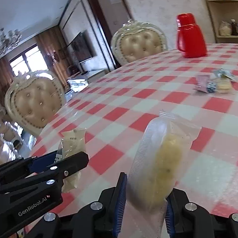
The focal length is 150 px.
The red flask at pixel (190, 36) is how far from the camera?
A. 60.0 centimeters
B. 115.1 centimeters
A. 60.0 centimeters
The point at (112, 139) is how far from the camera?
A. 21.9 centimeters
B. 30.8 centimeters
B. 30.8 centimeters
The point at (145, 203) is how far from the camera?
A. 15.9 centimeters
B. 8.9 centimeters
B. 8.9 centimeters
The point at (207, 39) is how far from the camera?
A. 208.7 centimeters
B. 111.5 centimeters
B. 111.5 centimeters
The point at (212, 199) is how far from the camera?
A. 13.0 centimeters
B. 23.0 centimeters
A. 13.0 centimeters
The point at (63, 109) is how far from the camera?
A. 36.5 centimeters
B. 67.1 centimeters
B. 67.1 centimeters
